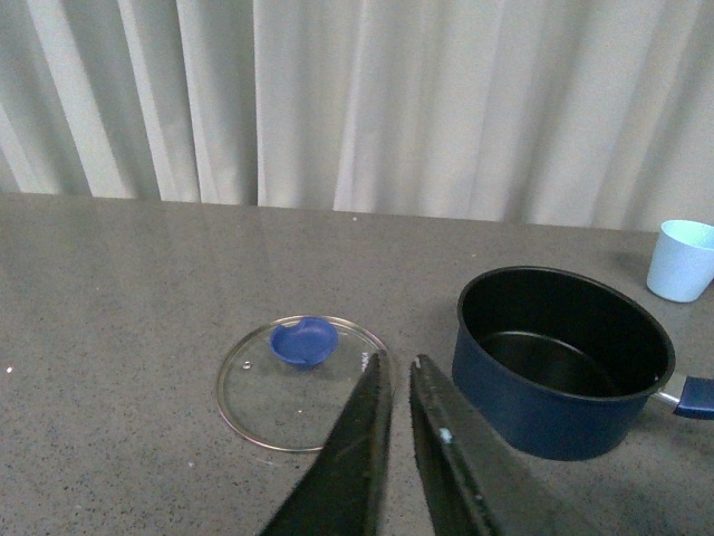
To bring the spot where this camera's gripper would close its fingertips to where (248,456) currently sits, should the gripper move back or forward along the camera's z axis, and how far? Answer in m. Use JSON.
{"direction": "forward", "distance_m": 0.246}

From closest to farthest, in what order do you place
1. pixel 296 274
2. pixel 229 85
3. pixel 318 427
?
pixel 318 427, pixel 296 274, pixel 229 85

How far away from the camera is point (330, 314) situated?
0.508 meters

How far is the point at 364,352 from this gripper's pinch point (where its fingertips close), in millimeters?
352

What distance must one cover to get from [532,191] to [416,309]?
1.081ft

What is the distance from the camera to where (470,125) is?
63.4 centimetres

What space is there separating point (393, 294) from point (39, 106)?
667 millimetres

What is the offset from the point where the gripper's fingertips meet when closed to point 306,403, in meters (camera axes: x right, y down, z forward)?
(-0.053, 0.093, 0.292)

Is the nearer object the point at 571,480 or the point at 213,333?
the point at 571,480

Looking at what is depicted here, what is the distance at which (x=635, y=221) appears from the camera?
2.358 ft

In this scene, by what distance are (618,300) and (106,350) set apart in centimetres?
49.8

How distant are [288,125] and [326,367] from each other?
395 millimetres

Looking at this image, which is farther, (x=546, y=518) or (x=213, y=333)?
(x=213, y=333)

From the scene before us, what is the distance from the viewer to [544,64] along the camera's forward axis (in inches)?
23.46

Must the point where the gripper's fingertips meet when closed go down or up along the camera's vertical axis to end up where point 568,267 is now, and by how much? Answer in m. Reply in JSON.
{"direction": "up", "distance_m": 0.031}

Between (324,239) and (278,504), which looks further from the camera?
(324,239)

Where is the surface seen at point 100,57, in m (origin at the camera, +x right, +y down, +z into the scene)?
(-0.384, -0.327, 0.664)

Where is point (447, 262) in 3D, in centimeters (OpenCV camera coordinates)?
(12.5, -1.6, 60.7)

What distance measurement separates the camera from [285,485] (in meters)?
0.327

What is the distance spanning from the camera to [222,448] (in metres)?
0.354

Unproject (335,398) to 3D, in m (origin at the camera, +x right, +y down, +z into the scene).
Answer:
(-0.019, 0.111, 0.401)

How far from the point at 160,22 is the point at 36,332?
0.438m

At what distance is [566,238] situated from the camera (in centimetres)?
67.9

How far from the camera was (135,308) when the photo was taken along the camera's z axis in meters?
0.514

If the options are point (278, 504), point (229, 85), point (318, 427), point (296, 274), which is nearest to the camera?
point (278, 504)

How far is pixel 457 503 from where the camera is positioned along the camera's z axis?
0.066 m

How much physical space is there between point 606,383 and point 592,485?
11.5 centimetres
